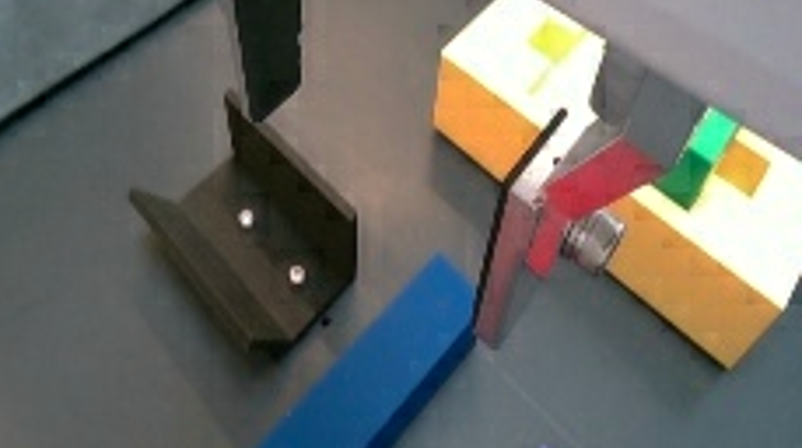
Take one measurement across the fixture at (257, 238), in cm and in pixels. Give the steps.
Physical size ≈ 11.7 cm
Edge pixels: (204, 183), (325, 309)
Apparent size = sqrt((325 - 204)^2 + (309 - 183)^2) = 175 px
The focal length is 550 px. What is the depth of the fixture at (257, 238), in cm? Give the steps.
Distance from the camera = focal length * physical size / apparent size = 550 * 11.7 / 175 = 36.8 cm
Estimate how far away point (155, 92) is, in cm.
43.8
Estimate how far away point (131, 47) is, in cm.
46.3
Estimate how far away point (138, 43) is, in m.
0.47
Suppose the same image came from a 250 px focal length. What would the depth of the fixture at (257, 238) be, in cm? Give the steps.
Distance from the camera = focal length * physical size / apparent size = 250 * 11.7 / 175 = 16.7 cm
